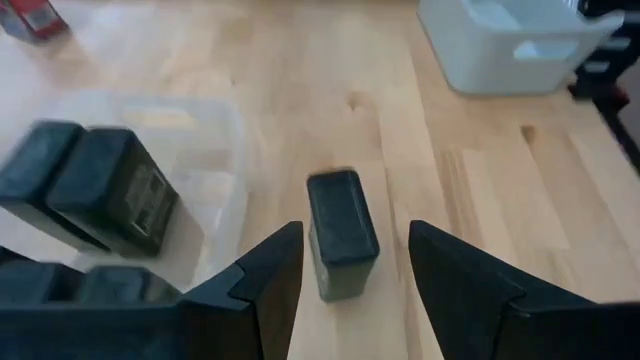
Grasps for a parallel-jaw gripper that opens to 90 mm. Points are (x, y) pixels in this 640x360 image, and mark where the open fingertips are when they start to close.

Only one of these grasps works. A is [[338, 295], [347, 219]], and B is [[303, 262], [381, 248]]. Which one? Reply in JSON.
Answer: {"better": "B", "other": "finger_hits_object"}

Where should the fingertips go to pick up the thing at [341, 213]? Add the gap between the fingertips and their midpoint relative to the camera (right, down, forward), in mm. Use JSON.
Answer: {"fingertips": [[295, 243], [380, 228]], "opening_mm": 54, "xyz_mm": [10, 33, 203]}

